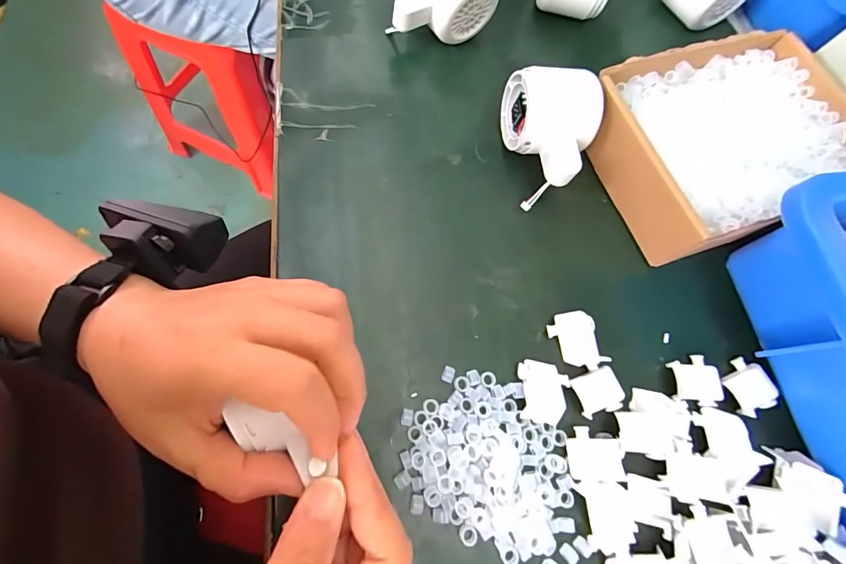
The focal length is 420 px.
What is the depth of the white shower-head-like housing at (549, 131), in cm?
29.3
